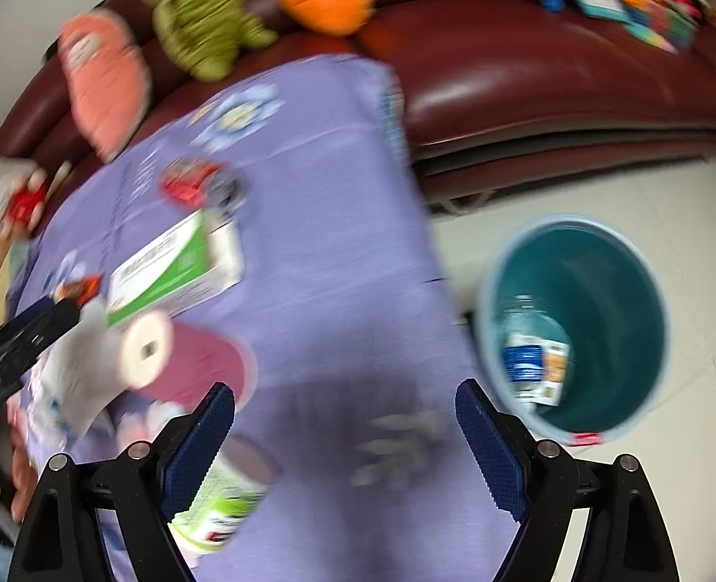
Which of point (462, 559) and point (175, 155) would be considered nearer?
point (462, 559)

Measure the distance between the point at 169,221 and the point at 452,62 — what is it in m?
0.520

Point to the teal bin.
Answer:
[577,324]

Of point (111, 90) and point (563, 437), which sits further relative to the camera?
point (111, 90)

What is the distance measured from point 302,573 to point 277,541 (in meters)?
0.032

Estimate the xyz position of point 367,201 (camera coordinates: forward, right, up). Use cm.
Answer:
(26.2, 0.8, 7.6)

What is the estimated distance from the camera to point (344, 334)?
0.224m

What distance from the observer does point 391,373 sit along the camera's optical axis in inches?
8.14

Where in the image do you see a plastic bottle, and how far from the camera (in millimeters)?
[530,356], 356 millimeters

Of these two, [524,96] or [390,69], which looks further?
[390,69]

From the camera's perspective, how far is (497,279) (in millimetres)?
275

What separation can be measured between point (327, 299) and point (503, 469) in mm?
184

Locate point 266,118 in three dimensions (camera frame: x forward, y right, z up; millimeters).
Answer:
(354, -115, 223)

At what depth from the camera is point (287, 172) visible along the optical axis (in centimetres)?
29.9

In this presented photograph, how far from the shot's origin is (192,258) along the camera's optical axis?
24.4 cm

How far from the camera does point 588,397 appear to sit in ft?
1.055

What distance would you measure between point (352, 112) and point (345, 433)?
0.318m

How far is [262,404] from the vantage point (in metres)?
0.217

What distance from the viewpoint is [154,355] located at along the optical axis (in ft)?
0.521
